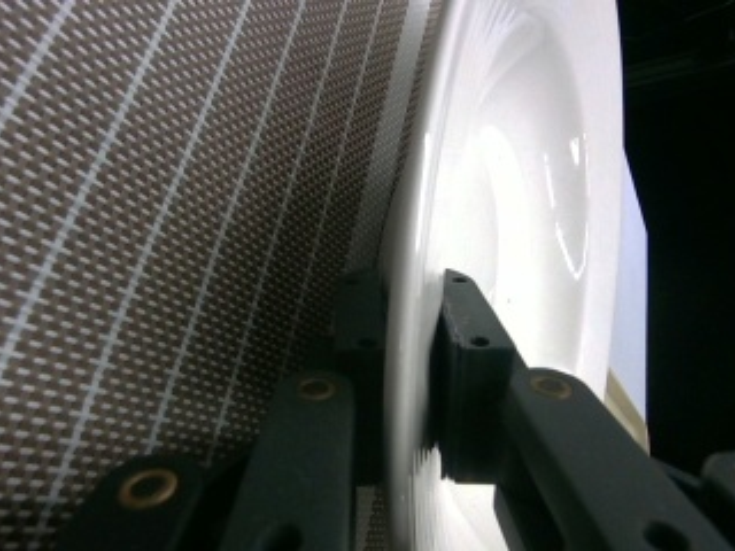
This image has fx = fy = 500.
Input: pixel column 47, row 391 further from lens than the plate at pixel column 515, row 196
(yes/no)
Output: no
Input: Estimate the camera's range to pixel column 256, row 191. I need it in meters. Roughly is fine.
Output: 0.10 m
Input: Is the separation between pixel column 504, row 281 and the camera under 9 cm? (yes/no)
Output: no
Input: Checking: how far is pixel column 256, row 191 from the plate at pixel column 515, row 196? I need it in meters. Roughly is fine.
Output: 0.12 m
